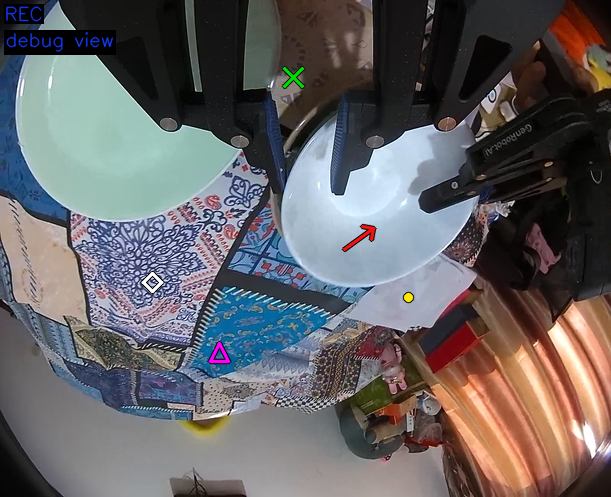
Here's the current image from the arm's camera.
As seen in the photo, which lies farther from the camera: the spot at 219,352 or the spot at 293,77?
The spot at 219,352 is farther.
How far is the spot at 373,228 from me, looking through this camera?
18.0cm.
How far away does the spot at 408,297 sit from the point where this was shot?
Approximately 61.7cm.
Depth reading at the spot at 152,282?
Around 20.2cm.
